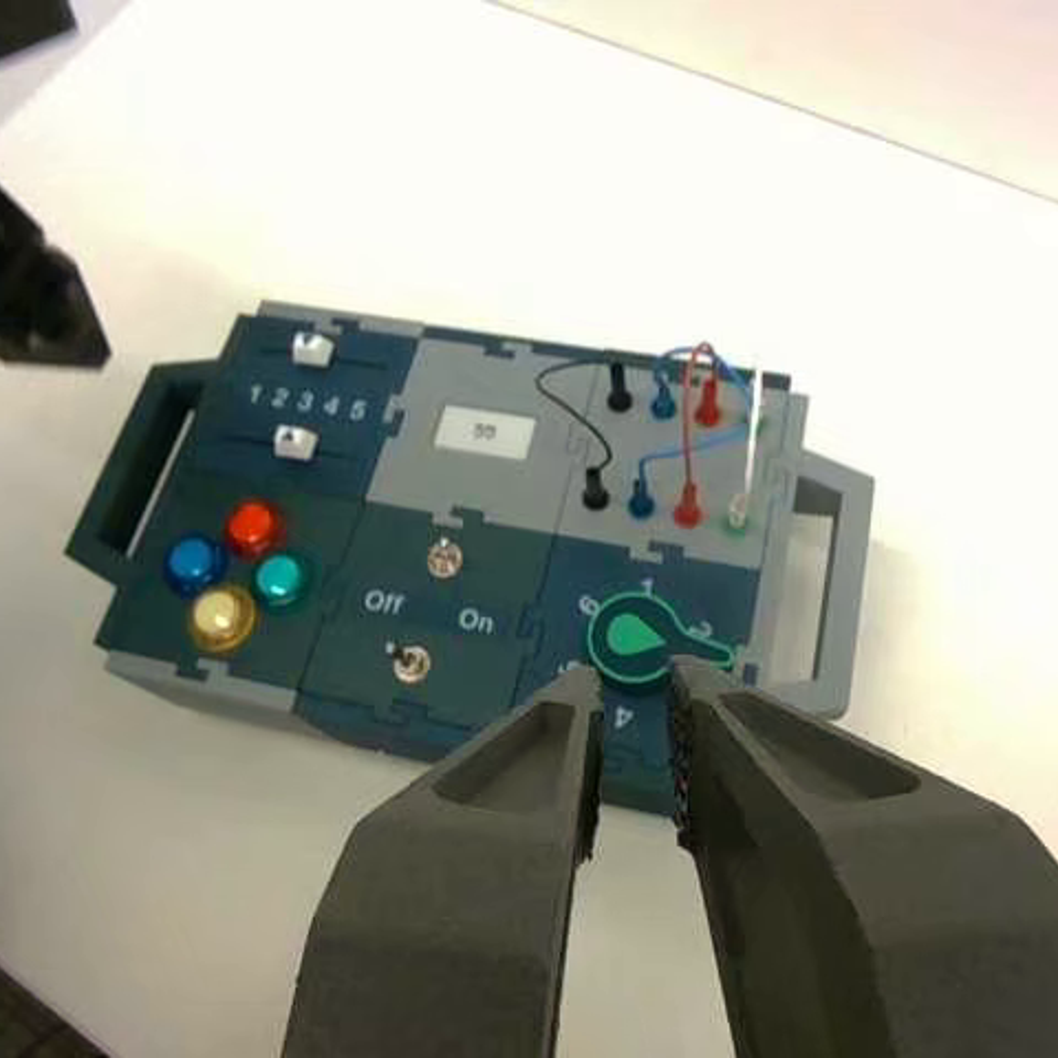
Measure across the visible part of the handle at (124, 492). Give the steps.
Actual span ≈ 12.4 cm
Edge pixels: (90, 569), (182, 363)
Span in the image = √((182 - 90)² + (569 - 363)²) = 226 px
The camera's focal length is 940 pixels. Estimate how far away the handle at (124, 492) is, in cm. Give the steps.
Depth = focal length × actual span / span in the image = 940 × 12.4 / 226 = 51.6 cm
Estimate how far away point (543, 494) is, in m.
0.466
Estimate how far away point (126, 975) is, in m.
0.475
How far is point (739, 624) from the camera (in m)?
0.431
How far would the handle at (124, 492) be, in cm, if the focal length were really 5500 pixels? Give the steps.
Depth = focal length × actual span / span in the image = 5500 × 12.4 / 226 = 301.8 cm
